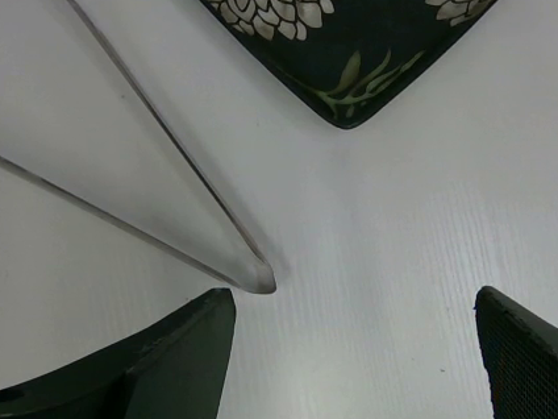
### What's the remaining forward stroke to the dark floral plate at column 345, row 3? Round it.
approx. 26 centimetres

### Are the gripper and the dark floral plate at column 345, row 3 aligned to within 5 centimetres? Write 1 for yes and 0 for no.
1

